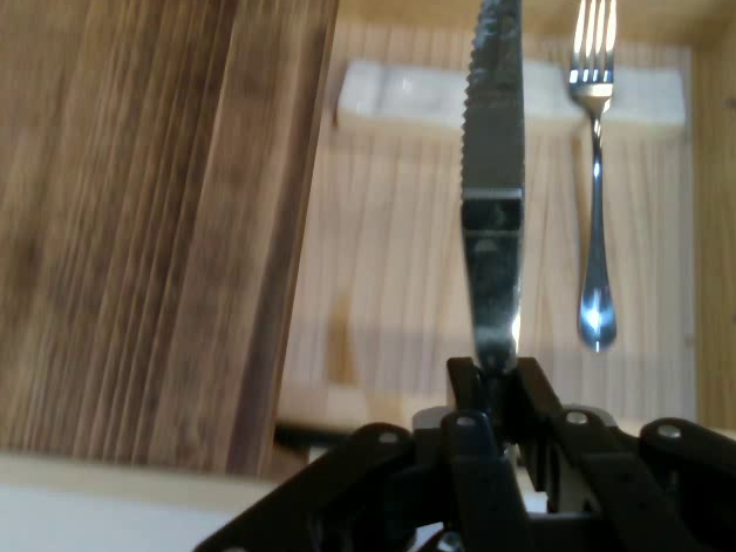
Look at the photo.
- Distance (the spot at pixel (510, 298), the fork seen at (594, 171)): 317 millimeters
- the fork seen at (594, 171) depth from viewpoint: 449 millimeters
- the open drawer seen at (436, 290) depth (from camera): 438 millimeters
